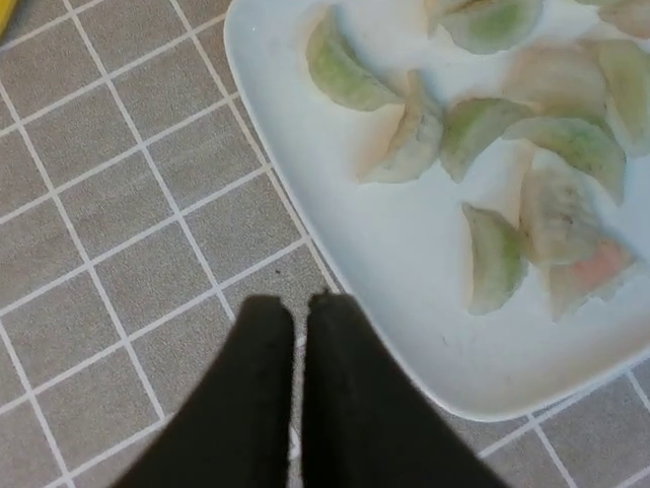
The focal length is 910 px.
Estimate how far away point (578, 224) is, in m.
0.40
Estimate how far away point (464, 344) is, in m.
0.40
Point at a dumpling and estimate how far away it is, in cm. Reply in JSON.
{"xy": [344, 80], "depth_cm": 41.9}
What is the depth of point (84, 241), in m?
0.43
